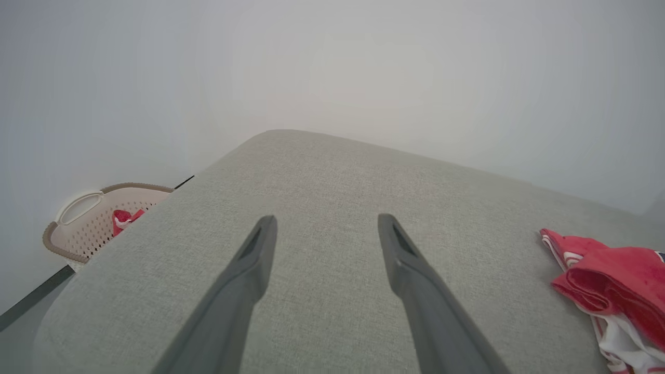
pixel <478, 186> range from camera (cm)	41.7
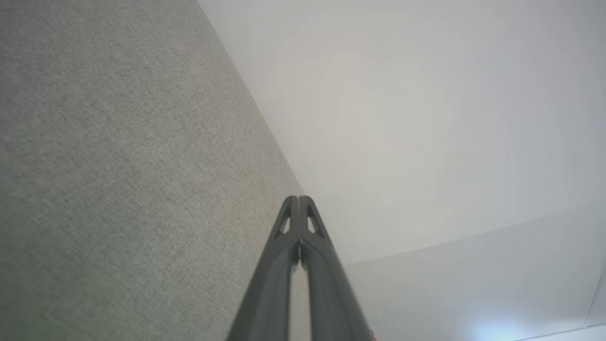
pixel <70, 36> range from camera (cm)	15.7
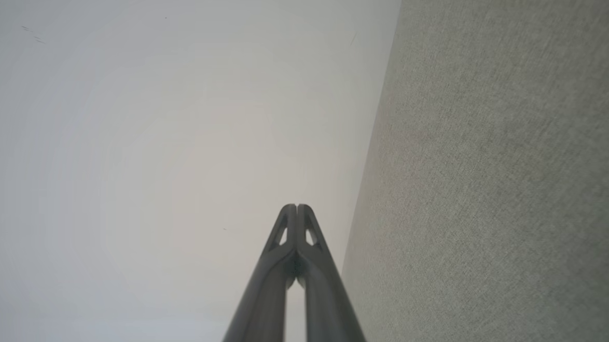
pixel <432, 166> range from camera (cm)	22.0
